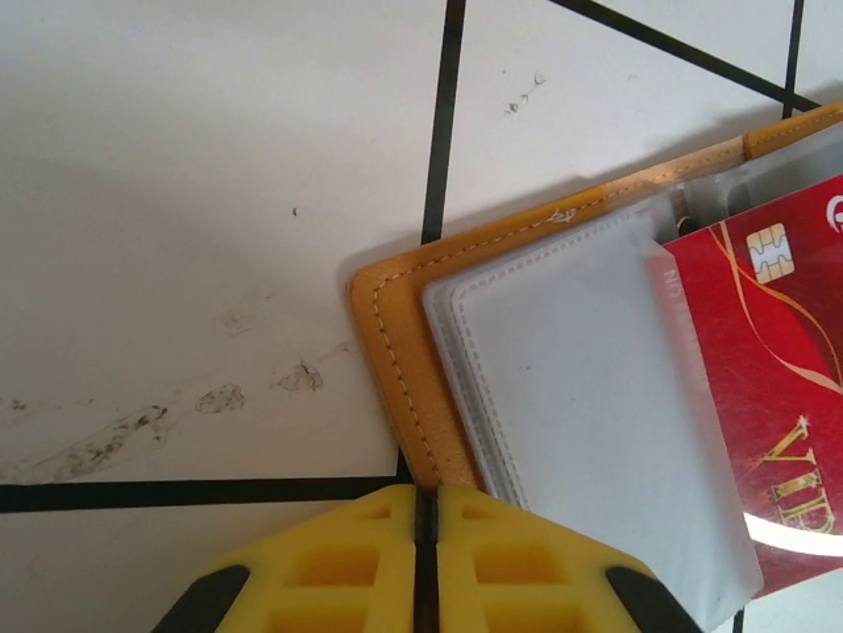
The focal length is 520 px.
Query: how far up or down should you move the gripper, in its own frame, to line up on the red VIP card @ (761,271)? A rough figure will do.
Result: Up by 3 centimetres
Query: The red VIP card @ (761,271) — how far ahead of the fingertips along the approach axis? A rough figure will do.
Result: 3 centimetres
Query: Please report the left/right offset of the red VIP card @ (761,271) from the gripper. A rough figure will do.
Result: Right by 7 centimetres
